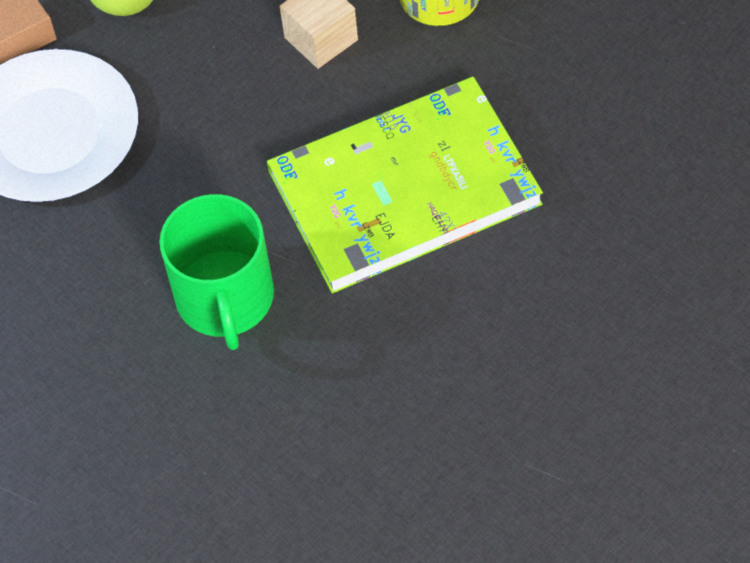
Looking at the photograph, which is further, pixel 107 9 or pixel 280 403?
pixel 107 9

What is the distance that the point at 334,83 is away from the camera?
1.97 meters

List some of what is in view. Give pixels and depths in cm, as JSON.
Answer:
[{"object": "book", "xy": [404, 184], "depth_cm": 188.8}, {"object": "mug", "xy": [216, 253], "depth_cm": 188.1}]

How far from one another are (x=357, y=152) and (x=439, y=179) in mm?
80

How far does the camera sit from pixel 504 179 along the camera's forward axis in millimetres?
1885

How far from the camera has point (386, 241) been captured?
1859 millimetres

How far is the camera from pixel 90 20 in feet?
6.64

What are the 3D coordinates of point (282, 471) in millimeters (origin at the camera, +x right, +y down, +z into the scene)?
(-77, 159, 1775)

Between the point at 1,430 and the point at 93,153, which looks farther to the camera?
the point at 93,153

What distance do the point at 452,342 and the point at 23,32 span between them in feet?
1.68

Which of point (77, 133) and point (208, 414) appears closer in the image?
point (208, 414)

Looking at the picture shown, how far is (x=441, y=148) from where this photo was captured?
1905 mm

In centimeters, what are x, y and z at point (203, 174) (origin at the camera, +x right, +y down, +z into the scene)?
(-15.6, -9.7, 192.9)

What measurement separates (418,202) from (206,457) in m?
0.30

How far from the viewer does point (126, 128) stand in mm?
1944

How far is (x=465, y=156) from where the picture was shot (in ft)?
6.23

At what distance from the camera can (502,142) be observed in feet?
6.25

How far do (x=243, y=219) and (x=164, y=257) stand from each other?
3.30 inches
